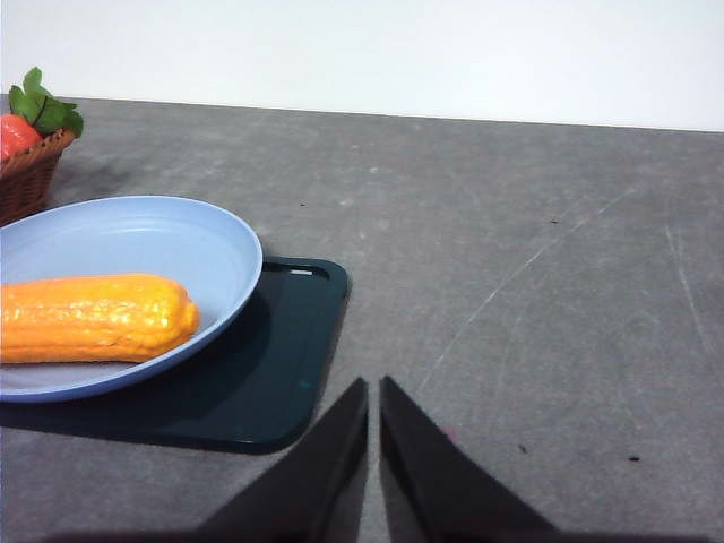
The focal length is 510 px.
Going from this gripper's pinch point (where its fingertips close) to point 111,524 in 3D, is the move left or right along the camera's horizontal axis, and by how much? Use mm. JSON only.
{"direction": "left", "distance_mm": 109}

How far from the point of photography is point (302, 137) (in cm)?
61.0

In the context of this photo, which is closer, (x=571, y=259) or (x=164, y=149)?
(x=571, y=259)

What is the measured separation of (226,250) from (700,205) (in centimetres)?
42.5

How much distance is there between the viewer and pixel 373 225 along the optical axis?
43.2 centimetres

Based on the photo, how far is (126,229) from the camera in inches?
15.10

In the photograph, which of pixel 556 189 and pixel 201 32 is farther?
pixel 201 32

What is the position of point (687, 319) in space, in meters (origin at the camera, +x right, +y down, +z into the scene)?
(0.206, 0.032, 0.334)

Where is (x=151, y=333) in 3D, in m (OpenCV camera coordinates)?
(-0.113, 0.032, 0.262)

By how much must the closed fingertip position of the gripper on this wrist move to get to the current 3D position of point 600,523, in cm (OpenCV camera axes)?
(9.6, 7.8, 9.4)

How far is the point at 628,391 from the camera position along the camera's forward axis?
280mm

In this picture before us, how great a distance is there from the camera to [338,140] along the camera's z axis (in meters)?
0.605

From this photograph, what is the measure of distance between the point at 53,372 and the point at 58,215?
0.147m

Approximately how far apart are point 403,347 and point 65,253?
0.250 metres

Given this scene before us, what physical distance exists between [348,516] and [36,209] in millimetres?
453

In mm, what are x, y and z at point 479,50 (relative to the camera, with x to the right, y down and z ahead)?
(131, -267, 623)

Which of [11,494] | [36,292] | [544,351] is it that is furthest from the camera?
[544,351]

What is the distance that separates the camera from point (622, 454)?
0.247 m

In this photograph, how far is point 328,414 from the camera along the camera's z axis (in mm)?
99

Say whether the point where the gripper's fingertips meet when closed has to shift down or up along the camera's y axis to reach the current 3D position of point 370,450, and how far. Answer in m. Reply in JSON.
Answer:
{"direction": "down", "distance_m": 0.057}

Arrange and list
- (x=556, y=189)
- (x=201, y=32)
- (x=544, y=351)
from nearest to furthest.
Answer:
1. (x=544, y=351)
2. (x=556, y=189)
3. (x=201, y=32)

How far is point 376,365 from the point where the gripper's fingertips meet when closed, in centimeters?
17.2

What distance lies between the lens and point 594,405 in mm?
272

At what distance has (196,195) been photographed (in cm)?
47.4

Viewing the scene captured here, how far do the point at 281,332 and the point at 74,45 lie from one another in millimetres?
599

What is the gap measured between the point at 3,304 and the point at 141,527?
137mm

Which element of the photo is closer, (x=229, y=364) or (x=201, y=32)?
(x=229, y=364)
